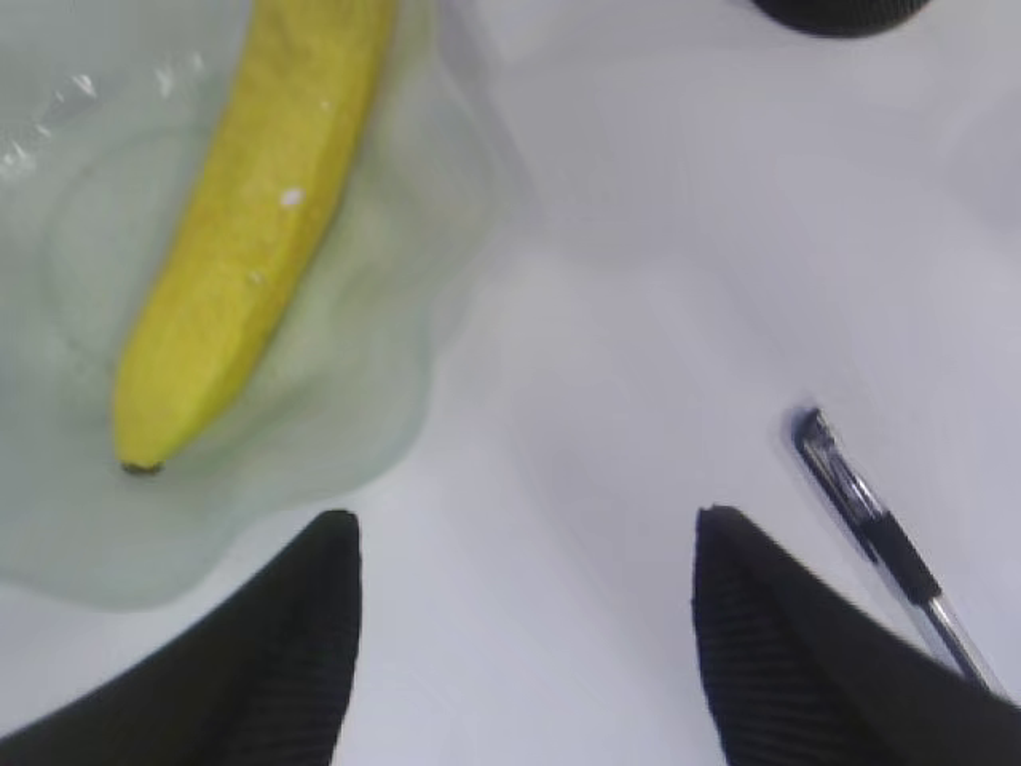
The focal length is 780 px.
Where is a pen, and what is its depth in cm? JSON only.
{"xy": [867, 517], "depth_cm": 24.6}
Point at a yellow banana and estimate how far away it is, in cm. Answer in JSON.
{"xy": [278, 163], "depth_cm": 22.4}
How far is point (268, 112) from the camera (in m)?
0.221
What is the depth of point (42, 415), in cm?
25.9
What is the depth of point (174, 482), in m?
0.256
